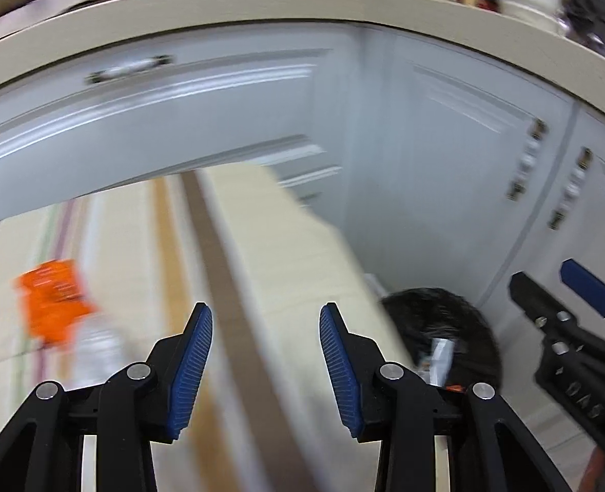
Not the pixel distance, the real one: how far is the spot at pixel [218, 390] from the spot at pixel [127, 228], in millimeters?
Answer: Somewhere around 185 millimeters.
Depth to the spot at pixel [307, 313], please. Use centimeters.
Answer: Roughly 21.4 centimeters.
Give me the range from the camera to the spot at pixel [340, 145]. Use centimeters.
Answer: Roughly 64.8 centimeters.
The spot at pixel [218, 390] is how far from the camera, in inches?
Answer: The camera is 6.7 inches from the spot at pixel [218, 390].
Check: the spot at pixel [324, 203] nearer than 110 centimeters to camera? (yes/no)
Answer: Yes.
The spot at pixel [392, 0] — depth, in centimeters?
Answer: The depth is 38.0 centimeters.
